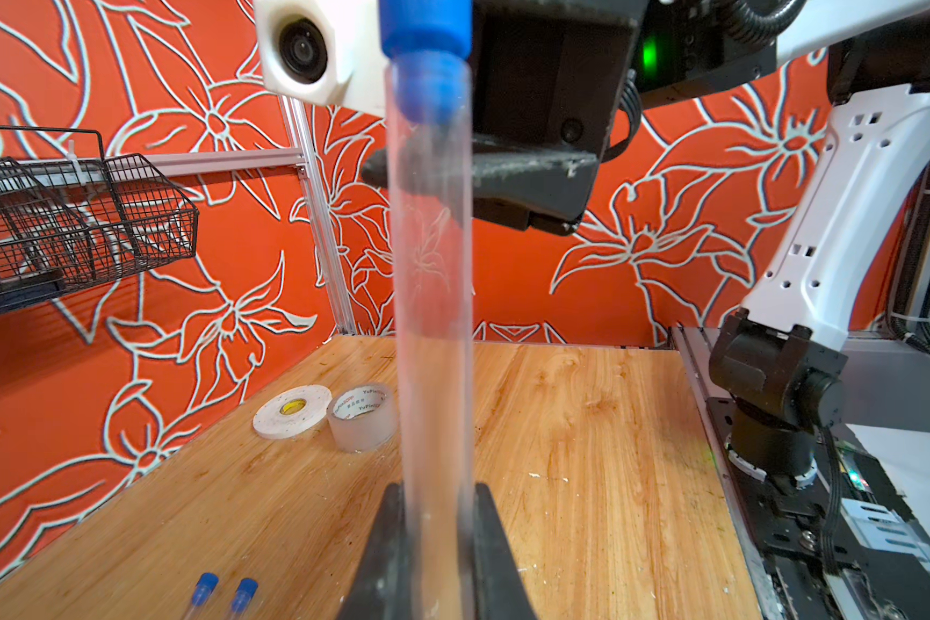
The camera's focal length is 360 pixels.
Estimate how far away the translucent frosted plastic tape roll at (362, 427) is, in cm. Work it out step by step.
Physical size ≈ 9.6 cm
Edge pixels: (354, 388), (375, 450)
Size in the image = √((375 - 354)² + (450 - 388)²) = 65 px
Distance from the camera = focal length × physical size / size in the image = 360 × 9.6 / 65 = 53.2 cm
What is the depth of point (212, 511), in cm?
43.4
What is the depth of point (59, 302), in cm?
46.1
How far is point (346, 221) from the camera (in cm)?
85.1
